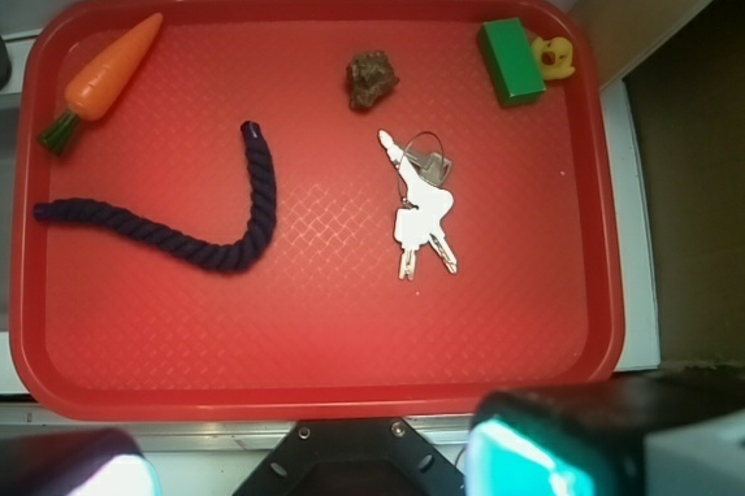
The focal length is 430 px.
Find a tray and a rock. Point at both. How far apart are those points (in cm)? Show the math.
Tray: pixel (315, 390), depth ≈ 28.9 cm
Rock: pixel (372, 81), depth ≈ 29.3 cm
Offset in the image plane ≈ 21.7 cm
Depth offset = 29.3 - 28.9 = 0.4 cm
Distance = √(offset in the image plane² + depth offset²) = √(21.7² + 0.4²) = 21.7 cm
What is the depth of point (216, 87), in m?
0.30
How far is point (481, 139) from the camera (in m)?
0.31
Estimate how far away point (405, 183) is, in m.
0.30
